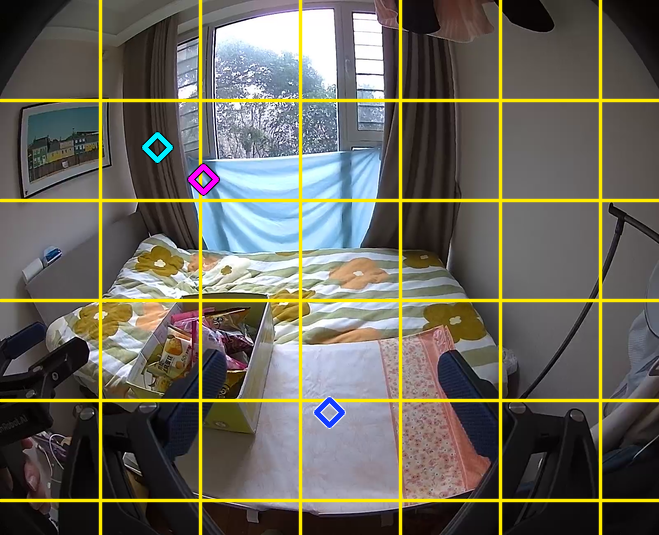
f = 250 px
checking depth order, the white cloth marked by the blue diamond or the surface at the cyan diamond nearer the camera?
white cloth marked by the blue diamond
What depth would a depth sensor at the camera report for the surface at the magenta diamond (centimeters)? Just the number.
149.5
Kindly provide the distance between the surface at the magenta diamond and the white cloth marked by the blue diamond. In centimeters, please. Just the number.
166.8
